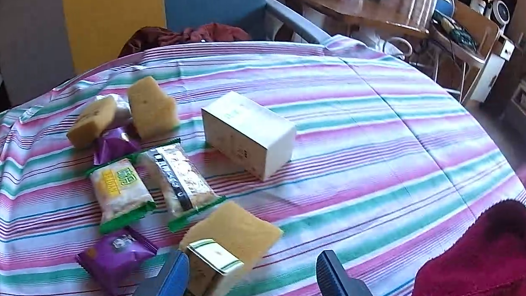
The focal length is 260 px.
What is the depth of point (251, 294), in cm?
19.8
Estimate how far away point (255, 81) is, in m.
0.398
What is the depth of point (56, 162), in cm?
27.6
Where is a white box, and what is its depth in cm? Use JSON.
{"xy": [251, 135], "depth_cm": 24.7}
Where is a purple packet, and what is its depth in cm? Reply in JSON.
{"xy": [122, 250], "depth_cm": 18.8}
